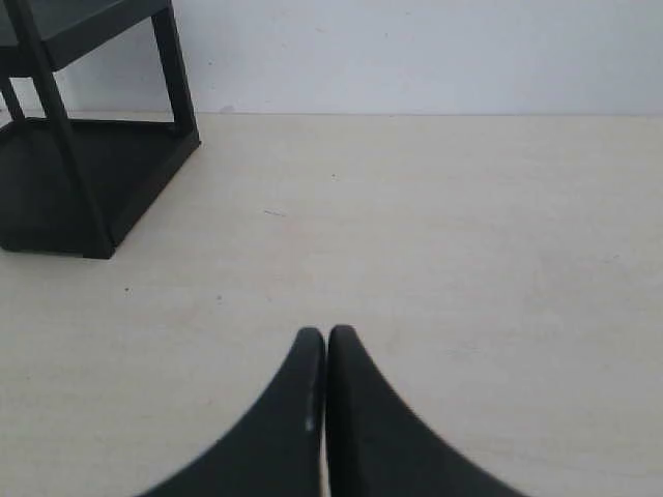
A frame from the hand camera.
Estimate how far from the lens the rack is. 41.2 cm
What distance separates the surface at <392, 354> from the camera? 34.6 cm
